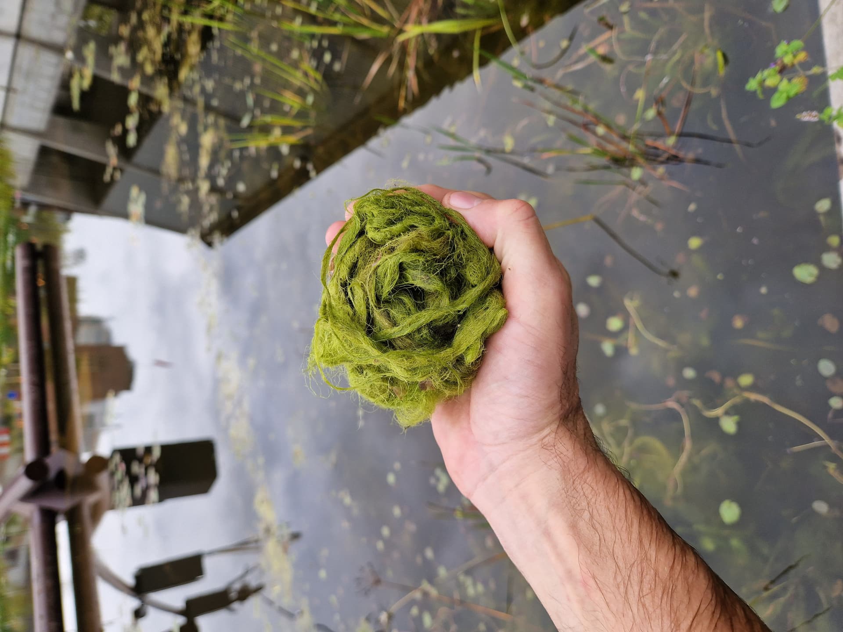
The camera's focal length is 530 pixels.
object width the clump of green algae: 3.7 inches.
